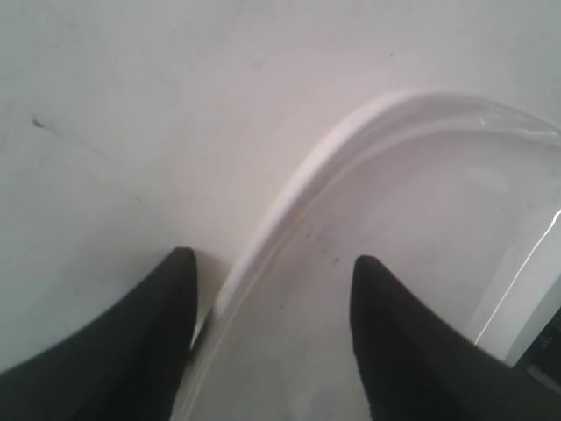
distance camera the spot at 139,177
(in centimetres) I'd estimate 10.2 cm.
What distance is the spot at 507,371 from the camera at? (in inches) Estimated at 3.1 in.
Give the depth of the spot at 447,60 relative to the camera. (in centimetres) Looks like 14.5 cm.
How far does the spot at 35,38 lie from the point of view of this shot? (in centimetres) Close to 8.2 cm.
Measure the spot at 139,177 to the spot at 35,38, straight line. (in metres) It comes to 0.035 m.
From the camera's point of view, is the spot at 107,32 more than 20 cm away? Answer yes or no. no
